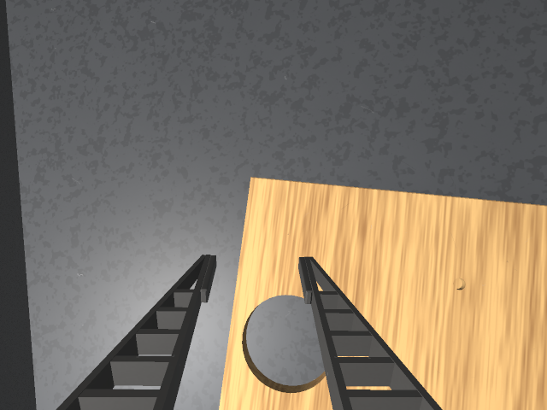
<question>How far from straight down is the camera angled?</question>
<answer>12 degrees</answer>
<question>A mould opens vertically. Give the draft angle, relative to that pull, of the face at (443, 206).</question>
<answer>90 degrees</answer>
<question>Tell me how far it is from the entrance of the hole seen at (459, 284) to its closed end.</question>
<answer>0.4 cm</answer>
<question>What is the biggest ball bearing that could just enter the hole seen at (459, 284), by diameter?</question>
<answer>0.6 cm</answer>
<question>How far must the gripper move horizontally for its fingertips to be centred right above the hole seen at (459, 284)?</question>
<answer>9.0 cm</answer>
